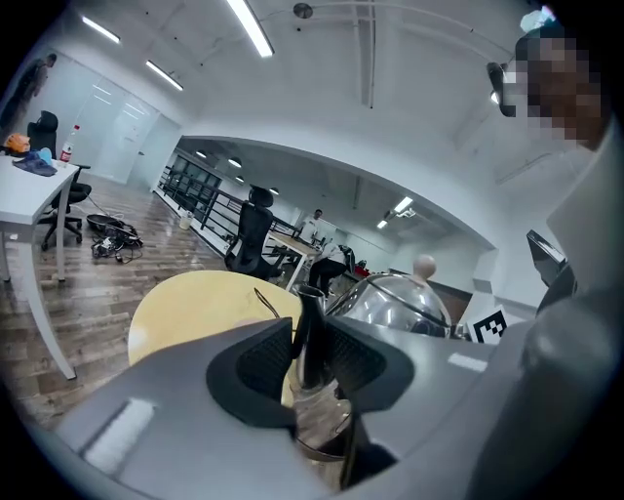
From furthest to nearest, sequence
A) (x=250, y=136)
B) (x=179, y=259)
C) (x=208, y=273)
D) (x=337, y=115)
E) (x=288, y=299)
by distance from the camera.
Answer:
1. (x=250, y=136)
2. (x=337, y=115)
3. (x=179, y=259)
4. (x=288, y=299)
5. (x=208, y=273)

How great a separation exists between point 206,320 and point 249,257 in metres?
1.073

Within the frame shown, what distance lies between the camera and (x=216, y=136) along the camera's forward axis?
2617mm

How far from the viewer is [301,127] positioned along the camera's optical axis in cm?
212.2

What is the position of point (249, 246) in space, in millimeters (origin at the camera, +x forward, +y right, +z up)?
(1312, -570, 12)

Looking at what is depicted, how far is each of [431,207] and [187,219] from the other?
160.86 inches

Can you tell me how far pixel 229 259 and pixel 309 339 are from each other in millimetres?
1448

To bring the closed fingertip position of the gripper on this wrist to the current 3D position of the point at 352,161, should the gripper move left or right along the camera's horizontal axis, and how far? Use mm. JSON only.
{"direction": "right", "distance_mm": 594}

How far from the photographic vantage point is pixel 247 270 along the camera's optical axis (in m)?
1.246

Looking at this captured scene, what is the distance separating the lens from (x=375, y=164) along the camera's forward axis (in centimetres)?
181.3

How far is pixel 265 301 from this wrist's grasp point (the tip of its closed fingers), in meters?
0.431

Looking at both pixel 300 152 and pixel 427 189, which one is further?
pixel 300 152

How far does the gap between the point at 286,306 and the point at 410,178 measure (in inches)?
87.40

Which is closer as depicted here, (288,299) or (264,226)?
(288,299)

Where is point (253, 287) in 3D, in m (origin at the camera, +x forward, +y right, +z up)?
(0.531, -0.215, -0.152)

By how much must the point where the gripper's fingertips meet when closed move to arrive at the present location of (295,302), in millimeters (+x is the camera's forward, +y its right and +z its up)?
(484, -68, -174)

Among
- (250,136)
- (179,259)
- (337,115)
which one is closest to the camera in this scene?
(179,259)

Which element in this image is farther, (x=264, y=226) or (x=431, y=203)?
(x=431, y=203)

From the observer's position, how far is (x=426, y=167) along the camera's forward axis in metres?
1.646

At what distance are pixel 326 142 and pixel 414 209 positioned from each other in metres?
2.880

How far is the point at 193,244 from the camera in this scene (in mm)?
2084

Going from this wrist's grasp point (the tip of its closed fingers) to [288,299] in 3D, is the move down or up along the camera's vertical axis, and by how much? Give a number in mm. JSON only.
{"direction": "down", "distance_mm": 160}

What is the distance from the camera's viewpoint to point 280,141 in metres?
2.177

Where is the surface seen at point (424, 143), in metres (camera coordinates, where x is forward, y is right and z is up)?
(1.644, 1.766, 1.622)

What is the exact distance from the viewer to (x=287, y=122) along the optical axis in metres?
2.199

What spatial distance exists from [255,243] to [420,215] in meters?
4.006

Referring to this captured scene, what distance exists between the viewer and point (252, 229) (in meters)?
1.302
